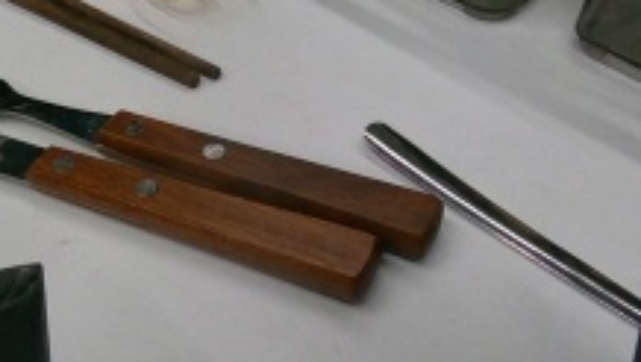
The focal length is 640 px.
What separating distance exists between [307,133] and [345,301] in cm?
5.8

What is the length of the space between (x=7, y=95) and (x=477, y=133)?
0.146m

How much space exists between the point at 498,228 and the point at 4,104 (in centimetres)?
15.3

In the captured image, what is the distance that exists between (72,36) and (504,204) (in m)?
0.159

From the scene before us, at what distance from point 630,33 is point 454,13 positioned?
5.7 centimetres

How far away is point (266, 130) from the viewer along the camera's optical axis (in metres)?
0.191

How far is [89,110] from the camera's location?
19.9 cm

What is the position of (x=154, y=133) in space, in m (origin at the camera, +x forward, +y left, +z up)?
(0.176, 0.046, 0.013)

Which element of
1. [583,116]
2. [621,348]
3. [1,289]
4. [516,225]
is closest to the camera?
[1,289]

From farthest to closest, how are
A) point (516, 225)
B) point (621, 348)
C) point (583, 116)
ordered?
point (583, 116)
point (516, 225)
point (621, 348)

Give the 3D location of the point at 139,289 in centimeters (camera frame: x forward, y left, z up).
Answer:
(15.2, 4.4, -2.7)

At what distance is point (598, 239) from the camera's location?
0.527ft

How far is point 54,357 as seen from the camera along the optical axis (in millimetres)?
140

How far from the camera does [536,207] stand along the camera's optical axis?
168 millimetres

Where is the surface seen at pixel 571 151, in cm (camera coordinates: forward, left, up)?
(18.2, -6.8, 0.8)

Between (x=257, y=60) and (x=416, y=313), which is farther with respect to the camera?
(x=257, y=60)

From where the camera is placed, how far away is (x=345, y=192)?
159mm

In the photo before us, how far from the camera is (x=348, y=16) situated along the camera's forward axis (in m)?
0.230

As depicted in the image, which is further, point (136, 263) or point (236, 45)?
point (236, 45)

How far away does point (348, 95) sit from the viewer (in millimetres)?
200

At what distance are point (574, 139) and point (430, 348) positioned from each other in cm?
8.0

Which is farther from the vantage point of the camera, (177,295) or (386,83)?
(386,83)

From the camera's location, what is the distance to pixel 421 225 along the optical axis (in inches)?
5.98
